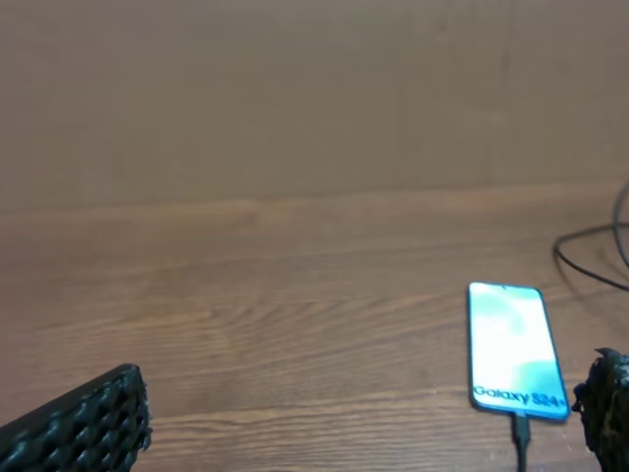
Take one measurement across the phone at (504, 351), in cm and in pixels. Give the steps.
Actual size ≈ 7.7 cm
Endpoints: (470, 352), (555, 350)
Size in the image = sqrt((555 - 470)^2 + (352 - 350)^2) = 85 px
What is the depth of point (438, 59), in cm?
58.6
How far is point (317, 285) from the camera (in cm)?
47.3
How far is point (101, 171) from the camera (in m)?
0.603
